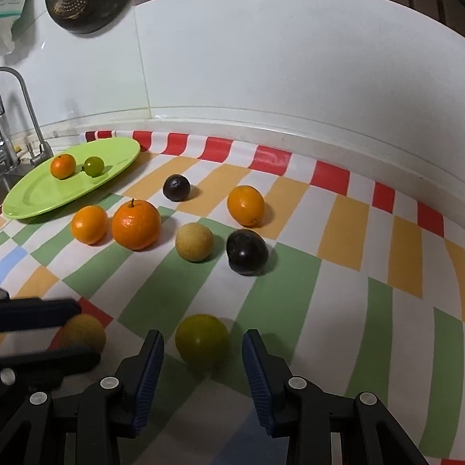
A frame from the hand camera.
Query: With pixel x growing to the right, is the x of the tap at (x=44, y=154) minus the x of the green citrus fruit at (x=202, y=337) positive or negative?
Result: Negative.
Query: Suppose a depth sensor's output is colored so far things are bright and near things are dark. Which of the green citrus fruit at (x=202, y=337) or the tap shows up brighter?
Result: The tap.
Query: To carry something from the small yellow fruit at (x=82, y=329) over to the green citrus fruit at (x=202, y=337), which direction in the camera image does the arm travel, right or left?
Result: Right.
Query: Treated as a south-up map, would the green citrus fruit at (x=202, y=337) lie to the north of the tap?
Result: Yes.
